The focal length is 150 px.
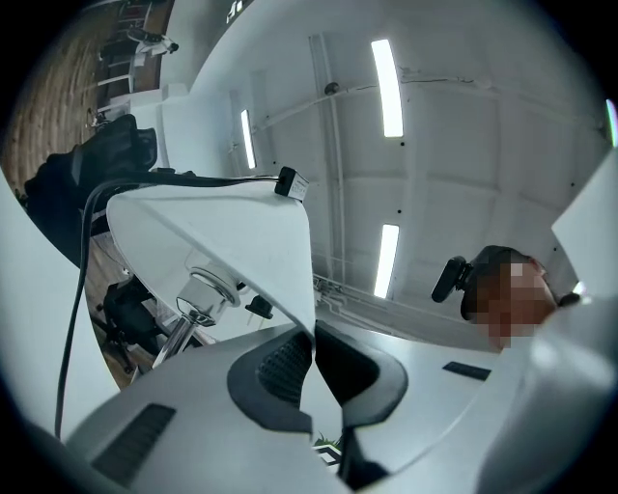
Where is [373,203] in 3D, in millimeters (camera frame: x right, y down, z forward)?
(1084, -806, 2397)

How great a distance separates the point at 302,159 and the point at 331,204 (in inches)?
43.06

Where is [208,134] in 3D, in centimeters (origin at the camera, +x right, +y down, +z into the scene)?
(-264.0, -292.4, 268.6)

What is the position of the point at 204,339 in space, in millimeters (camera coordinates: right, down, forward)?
(-1202, 1016, 1261)

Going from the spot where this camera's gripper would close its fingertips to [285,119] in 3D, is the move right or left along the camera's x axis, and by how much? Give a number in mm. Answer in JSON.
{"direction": "left", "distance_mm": 547}

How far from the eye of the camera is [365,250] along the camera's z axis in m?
2.901

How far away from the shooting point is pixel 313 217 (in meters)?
3.157

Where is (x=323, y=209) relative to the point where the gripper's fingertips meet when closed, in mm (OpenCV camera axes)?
(225, -790, 2583)

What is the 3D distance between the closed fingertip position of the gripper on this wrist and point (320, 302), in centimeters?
351.1

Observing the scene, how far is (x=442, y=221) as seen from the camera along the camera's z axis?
186.3 cm

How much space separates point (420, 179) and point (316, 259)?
2749 mm

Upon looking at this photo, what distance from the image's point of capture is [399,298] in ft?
9.481

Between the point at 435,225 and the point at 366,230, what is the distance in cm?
123.4

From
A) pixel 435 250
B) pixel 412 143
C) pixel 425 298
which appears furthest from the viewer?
pixel 425 298

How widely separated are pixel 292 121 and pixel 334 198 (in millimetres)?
1816

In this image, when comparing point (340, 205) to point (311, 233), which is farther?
point (311, 233)

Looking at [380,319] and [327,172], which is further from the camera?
[380,319]

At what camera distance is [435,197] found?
5.864 ft

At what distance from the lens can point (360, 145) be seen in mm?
2048

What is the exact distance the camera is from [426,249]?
7.263 ft

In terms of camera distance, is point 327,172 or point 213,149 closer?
point 327,172

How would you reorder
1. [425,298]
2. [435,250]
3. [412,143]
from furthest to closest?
[425,298]
[435,250]
[412,143]

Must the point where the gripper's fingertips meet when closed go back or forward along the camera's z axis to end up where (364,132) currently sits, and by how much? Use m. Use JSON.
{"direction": "forward", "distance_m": 1.805}

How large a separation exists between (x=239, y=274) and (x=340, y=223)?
9.389ft

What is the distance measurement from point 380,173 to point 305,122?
5.546ft

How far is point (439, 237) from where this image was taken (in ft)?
6.544

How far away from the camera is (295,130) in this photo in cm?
241.7
